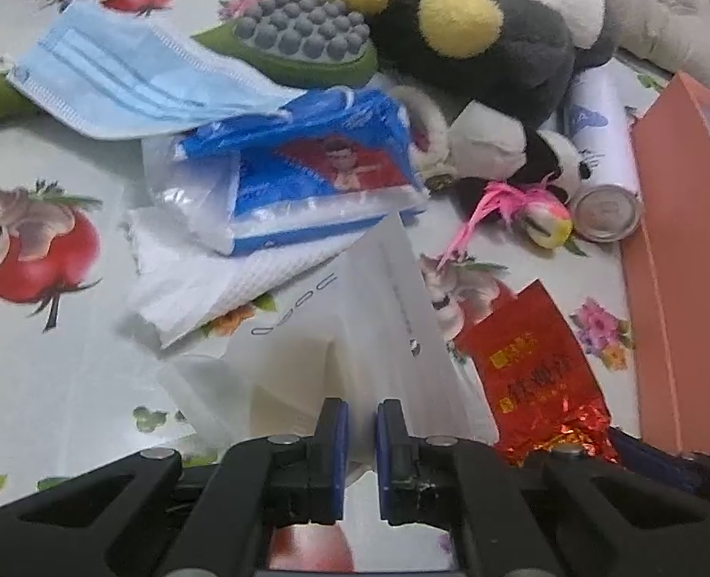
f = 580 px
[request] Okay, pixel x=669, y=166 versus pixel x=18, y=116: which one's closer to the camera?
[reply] pixel x=18, y=116
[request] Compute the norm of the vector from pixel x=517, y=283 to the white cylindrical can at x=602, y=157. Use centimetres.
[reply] 13.4
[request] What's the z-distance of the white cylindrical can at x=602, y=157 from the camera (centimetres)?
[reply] 40.4
